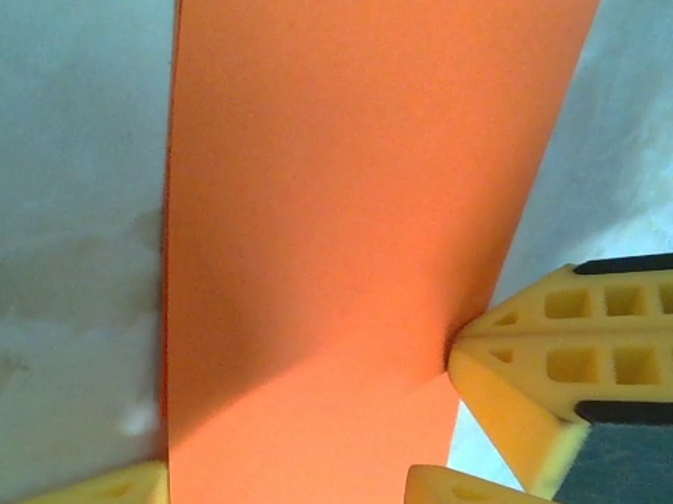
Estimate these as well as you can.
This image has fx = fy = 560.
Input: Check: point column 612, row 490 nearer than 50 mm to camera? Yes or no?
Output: No
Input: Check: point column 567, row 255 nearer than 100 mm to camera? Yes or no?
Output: No
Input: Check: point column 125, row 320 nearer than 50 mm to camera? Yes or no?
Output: No
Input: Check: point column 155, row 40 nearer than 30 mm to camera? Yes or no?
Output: No
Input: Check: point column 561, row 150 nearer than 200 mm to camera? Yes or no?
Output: Yes
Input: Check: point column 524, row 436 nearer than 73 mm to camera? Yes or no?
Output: No
